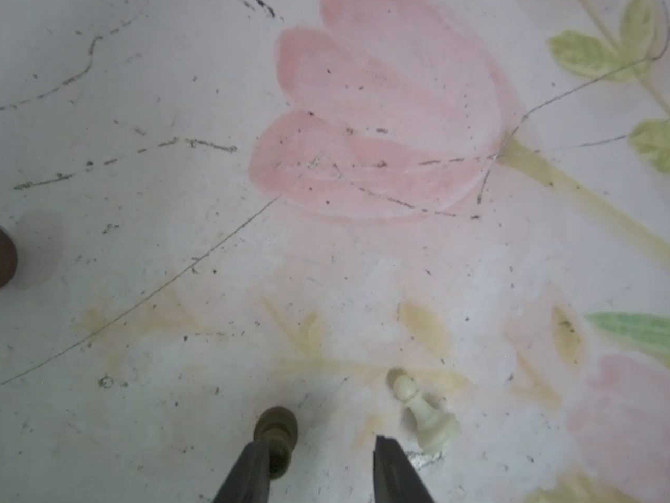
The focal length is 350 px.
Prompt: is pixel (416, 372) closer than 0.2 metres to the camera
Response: Yes.

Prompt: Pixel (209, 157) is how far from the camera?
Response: 13.4 centimetres.

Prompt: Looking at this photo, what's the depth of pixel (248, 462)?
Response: 8.1 centimetres.

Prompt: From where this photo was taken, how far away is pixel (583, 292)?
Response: 14.4 centimetres.

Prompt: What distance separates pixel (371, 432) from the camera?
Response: 12.8 centimetres.

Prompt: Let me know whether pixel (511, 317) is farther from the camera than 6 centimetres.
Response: Yes.

